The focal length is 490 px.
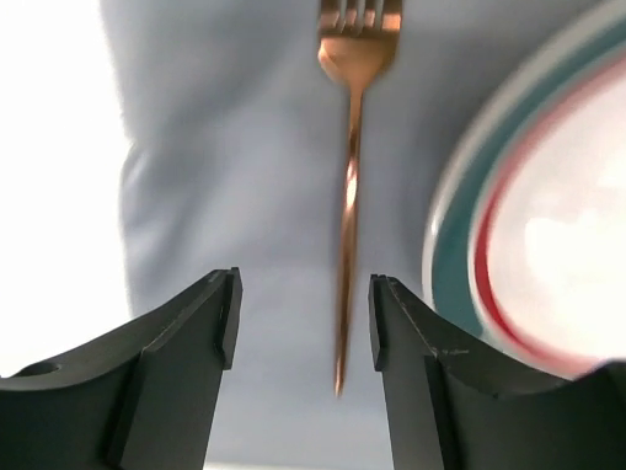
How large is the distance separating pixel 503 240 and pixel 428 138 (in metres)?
0.056

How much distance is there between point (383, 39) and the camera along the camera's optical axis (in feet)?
0.535

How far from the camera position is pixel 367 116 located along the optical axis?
179 mm

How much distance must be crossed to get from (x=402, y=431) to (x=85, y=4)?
0.552 ft

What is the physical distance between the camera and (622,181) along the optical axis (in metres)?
0.184

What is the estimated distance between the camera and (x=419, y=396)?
0.082 m

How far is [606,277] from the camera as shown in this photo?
20.7 centimetres

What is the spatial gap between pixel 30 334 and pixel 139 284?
0.242ft

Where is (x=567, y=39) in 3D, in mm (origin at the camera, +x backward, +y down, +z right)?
(-160, -66, 86)

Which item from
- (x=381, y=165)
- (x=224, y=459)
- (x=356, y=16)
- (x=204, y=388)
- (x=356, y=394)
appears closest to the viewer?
(x=204, y=388)

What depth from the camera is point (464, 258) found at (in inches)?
7.83

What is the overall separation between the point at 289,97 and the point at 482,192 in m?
0.084

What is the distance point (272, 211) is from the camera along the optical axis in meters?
0.202

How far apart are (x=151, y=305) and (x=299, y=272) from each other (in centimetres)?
7.5

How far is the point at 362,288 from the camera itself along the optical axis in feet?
0.723

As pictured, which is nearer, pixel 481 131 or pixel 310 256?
pixel 481 131

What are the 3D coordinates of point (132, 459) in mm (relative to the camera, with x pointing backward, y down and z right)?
(-76, 35, -28)

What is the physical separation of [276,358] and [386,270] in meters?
0.076

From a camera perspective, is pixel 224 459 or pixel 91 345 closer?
pixel 91 345

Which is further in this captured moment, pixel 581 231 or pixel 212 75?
pixel 581 231

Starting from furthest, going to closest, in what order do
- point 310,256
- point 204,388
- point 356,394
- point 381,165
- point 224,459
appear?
point 224,459
point 356,394
point 310,256
point 381,165
point 204,388

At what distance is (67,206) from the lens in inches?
8.24

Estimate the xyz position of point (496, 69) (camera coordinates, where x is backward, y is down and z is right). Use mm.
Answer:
(-167, -58, 64)
